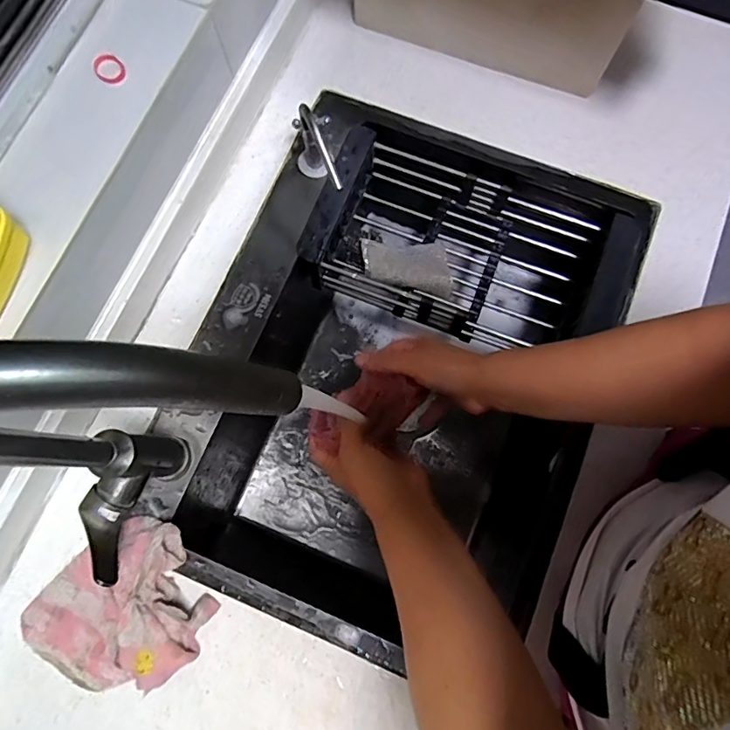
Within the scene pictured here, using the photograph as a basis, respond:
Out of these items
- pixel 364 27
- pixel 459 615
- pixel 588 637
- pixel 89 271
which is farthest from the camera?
pixel 364 27

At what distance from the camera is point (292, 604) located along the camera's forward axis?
503 millimetres

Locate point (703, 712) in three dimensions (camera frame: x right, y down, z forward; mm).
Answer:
(136, 139, 200)

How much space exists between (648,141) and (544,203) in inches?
5.91

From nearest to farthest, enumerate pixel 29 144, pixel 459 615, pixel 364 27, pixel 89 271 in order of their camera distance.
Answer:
pixel 459 615 < pixel 29 144 < pixel 89 271 < pixel 364 27

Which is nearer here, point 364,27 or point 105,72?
point 105,72

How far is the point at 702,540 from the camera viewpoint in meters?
0.251

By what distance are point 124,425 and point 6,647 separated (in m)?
0.244

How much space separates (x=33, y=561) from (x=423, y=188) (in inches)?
25.49

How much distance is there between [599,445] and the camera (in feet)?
1.724

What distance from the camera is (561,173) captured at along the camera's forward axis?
2.060ft

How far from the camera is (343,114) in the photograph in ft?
2.112

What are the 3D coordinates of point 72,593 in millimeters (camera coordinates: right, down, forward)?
(-294, 230, 502)

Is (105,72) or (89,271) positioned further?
(89,271)

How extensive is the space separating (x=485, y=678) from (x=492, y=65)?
2.252 feet

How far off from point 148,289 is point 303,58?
35.8cm

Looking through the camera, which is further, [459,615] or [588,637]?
[588,637]

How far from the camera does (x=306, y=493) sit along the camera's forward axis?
28.70 inches

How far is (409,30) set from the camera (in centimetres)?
64.9

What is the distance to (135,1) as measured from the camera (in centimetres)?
49.3

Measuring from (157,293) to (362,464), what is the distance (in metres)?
0.344

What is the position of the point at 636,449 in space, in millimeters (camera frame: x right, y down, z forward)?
(278, 86, 511)

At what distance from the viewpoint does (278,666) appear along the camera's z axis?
487 millimetres
